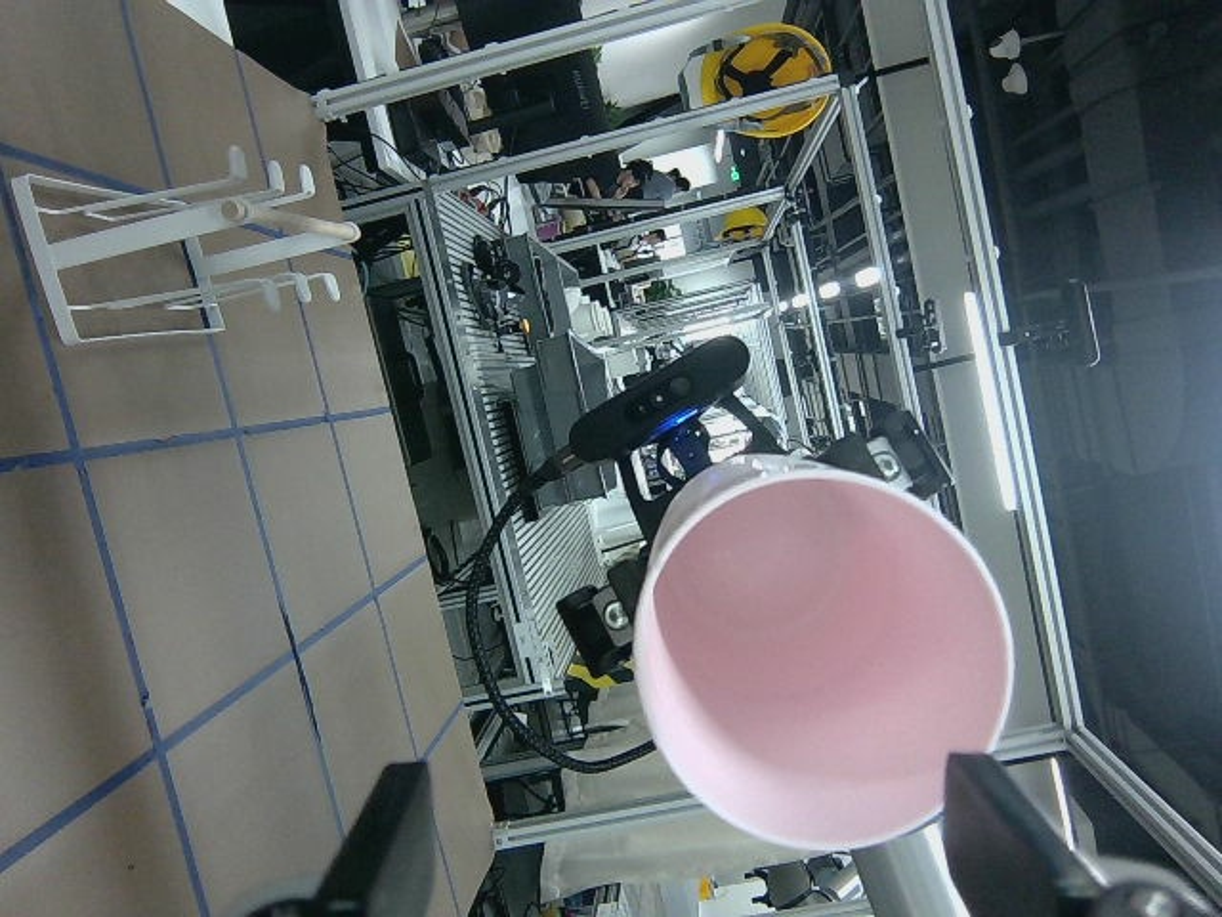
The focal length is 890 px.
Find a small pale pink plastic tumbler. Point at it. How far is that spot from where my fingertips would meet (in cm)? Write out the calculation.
Where the fingertips would meet: at (685, 779), depth ≈ 16.0 cm
Small pale pink plastic tumbler: at (825, 650), depth ≈ 29.3 cm
Ahead = object depth - fingertip depth = 29.3 - 16.0 = 13.3 cm
Right of the fingertips ≈ 5.7 cm
Down from the fingertips ≈ 0.5 cm
Distance = √(ahead² + right² + down²) = √(13.3² + 5.7² + 0.5²) = 14.5 cm
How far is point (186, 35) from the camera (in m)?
0.991
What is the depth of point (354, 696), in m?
1.063
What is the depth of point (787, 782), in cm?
26.1
